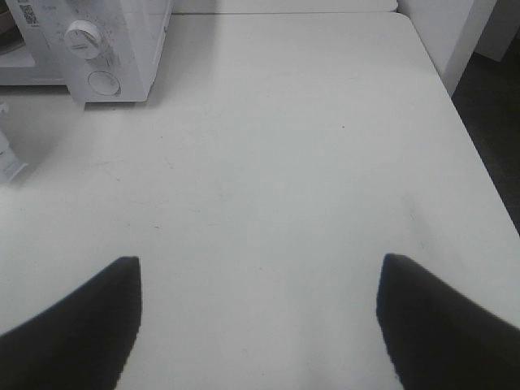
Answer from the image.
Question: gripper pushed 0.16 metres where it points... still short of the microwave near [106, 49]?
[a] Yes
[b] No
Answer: [a] Yes

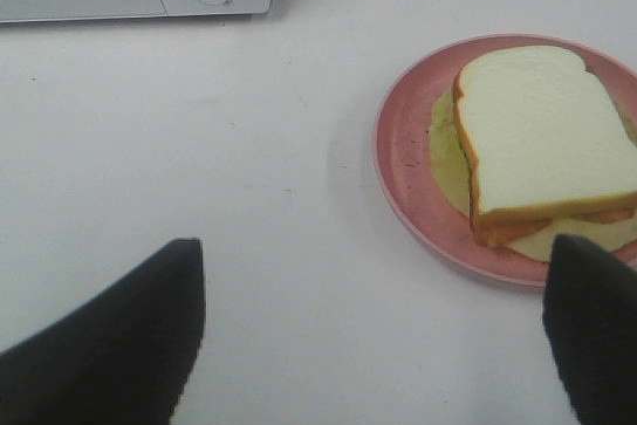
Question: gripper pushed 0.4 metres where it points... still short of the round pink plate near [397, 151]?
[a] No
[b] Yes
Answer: [a] No

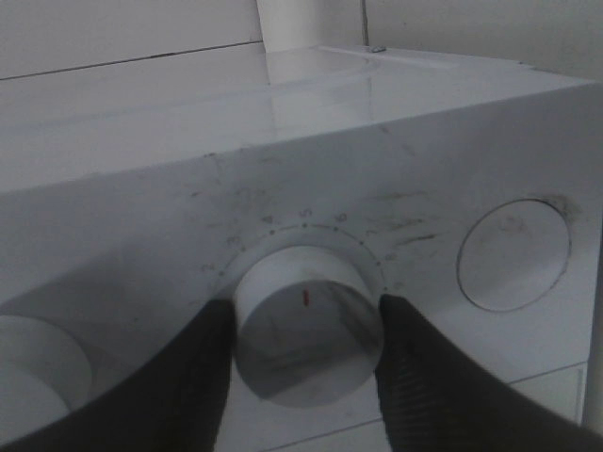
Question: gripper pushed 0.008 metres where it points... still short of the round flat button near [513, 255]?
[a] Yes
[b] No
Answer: [a] Yes

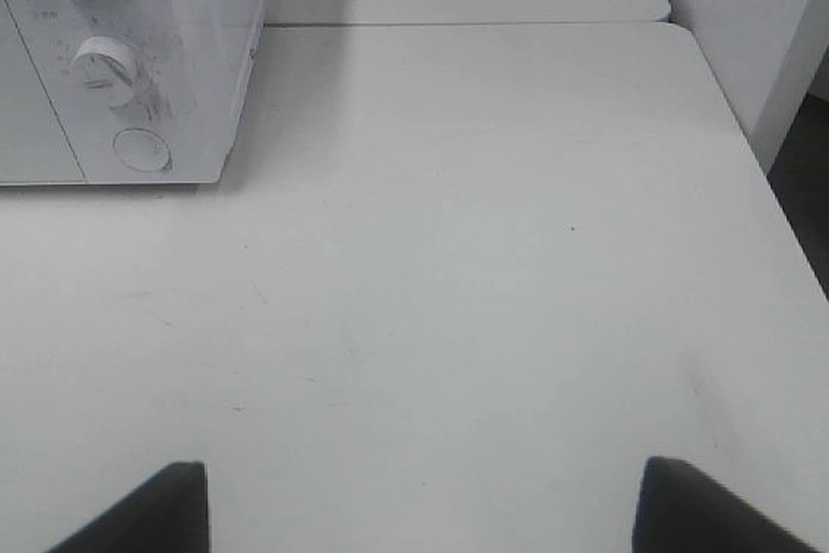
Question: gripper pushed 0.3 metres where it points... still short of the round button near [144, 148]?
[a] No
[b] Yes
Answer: [b] Yes

